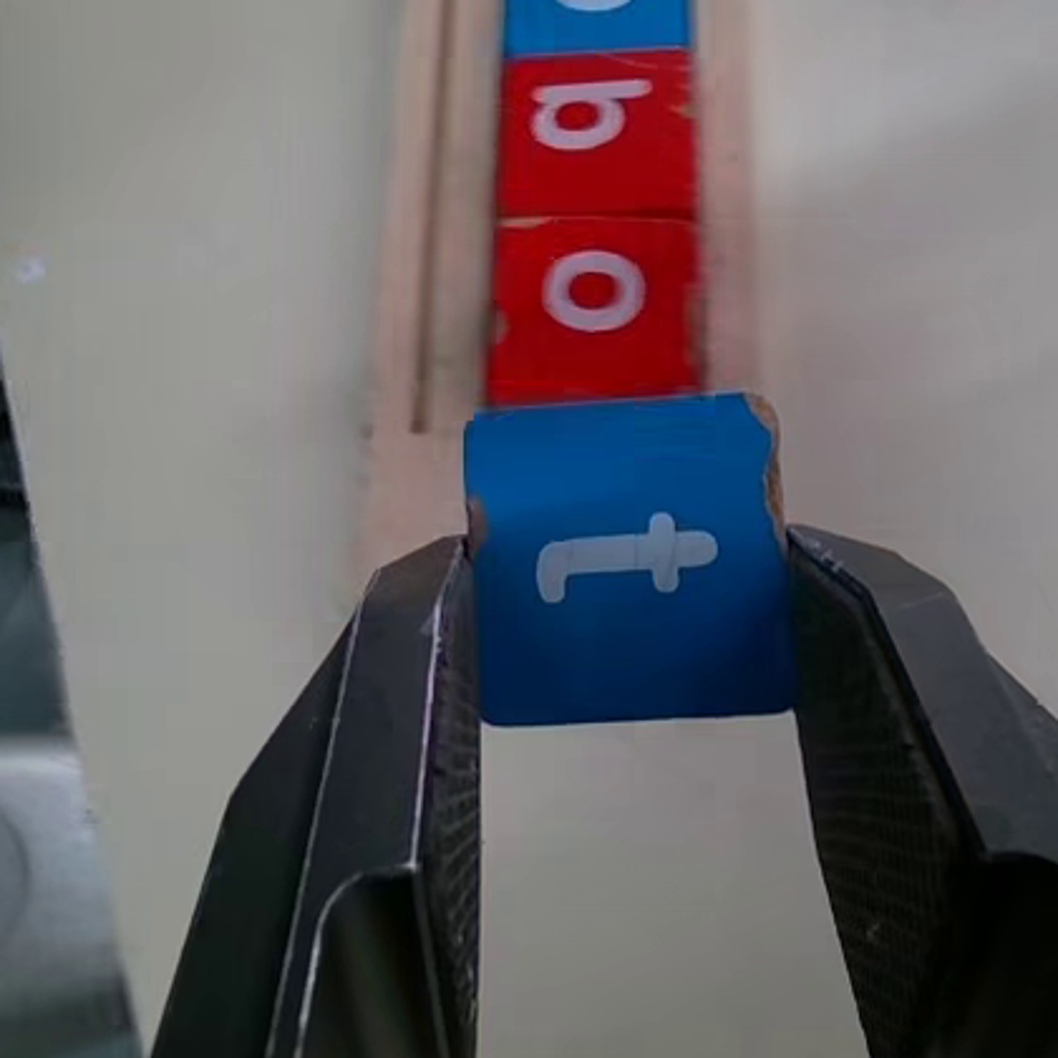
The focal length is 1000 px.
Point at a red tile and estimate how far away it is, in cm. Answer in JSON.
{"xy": [595, 298], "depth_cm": 15.9}
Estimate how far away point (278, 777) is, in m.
0.065
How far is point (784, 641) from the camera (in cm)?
9.4
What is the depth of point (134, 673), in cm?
15.6
